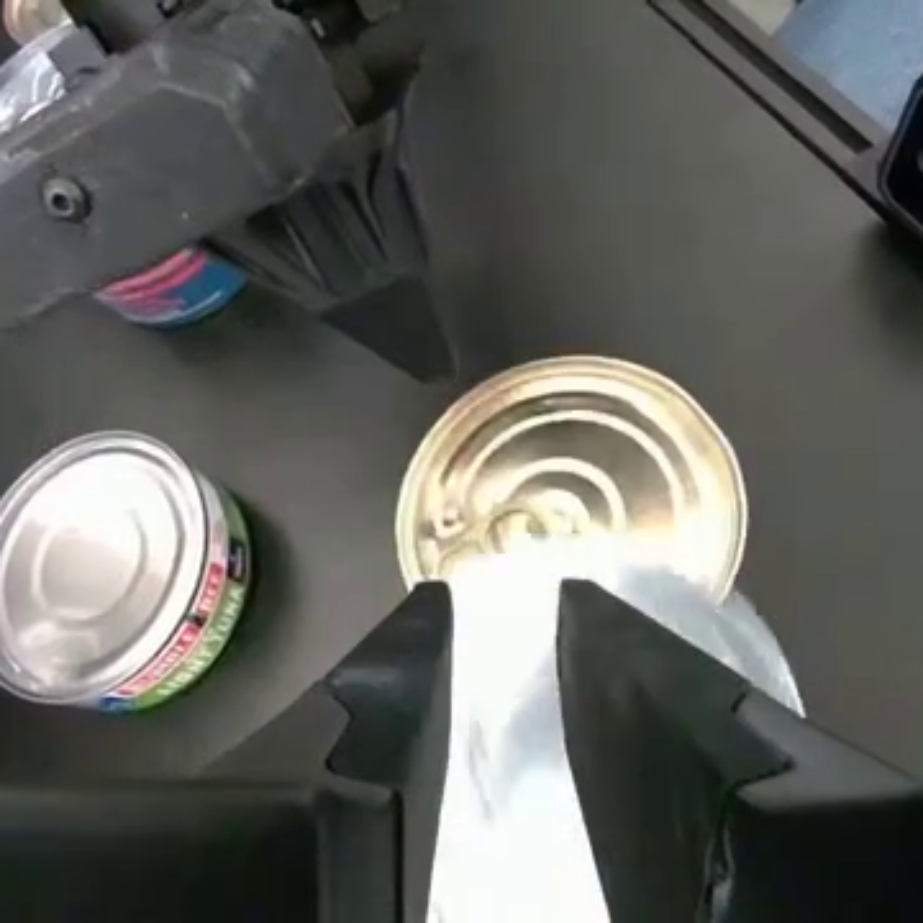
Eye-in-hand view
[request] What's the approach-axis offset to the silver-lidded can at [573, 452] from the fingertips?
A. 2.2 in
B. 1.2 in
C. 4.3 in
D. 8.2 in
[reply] C.
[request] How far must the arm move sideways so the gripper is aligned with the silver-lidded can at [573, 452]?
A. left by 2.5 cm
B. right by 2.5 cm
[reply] B.
